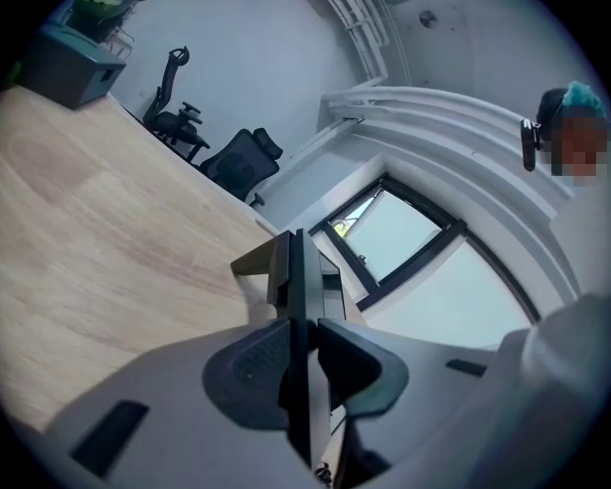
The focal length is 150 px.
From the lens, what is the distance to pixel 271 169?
129.2 cm

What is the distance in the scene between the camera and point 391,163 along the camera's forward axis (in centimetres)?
121.2

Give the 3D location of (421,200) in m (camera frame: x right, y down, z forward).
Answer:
(1.008, -0.385, 1.096)

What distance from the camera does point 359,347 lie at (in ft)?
0.220

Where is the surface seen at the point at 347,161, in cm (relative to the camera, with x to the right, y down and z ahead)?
(43.4, -85.9, 141.6)

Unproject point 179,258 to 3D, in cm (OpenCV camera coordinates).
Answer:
(-11.5, 1.3, 11.2)

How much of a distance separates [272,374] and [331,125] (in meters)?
2.159

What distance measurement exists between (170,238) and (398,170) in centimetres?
162.2

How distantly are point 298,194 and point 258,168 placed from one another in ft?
1.626

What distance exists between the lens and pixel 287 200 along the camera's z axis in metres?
1.598

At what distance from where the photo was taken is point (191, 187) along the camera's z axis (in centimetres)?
19.3

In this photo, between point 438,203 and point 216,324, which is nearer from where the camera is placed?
point 216,324

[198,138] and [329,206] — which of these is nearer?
[198,138]

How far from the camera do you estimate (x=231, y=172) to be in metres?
1.101

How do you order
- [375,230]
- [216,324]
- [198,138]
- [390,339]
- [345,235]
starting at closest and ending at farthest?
1. [390,339]
2. [216,324]
3. [198,138]
4. [375,230]
5. [345,235]

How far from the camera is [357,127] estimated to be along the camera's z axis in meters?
1.550

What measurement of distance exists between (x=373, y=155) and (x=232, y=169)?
128.6 centimetres

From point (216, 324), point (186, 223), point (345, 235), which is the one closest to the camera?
point (216, 324)

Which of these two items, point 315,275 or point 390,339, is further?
point 315,275

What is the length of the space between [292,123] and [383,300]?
2186 mm

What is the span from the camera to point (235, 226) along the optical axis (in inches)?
9.74

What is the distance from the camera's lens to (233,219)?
10.14 inches

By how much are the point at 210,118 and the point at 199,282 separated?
6.737 ft
